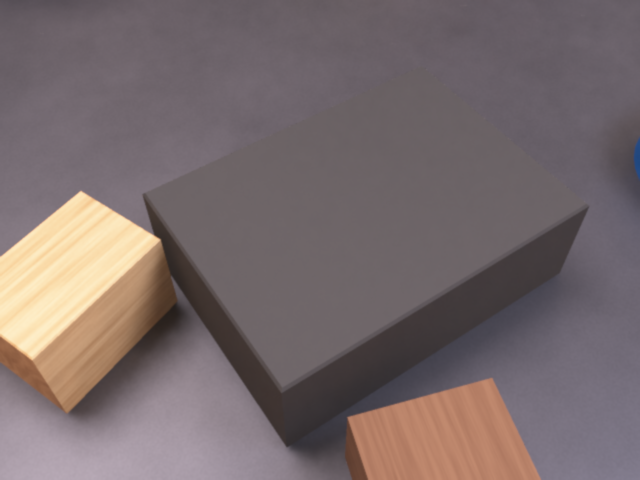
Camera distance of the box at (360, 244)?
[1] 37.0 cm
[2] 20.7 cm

[2]

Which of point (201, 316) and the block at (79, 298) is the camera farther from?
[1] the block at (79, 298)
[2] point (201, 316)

[2]

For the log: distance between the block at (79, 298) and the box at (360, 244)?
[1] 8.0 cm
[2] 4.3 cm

[1]

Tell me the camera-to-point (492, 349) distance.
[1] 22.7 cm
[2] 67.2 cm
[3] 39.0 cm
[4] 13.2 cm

[1]

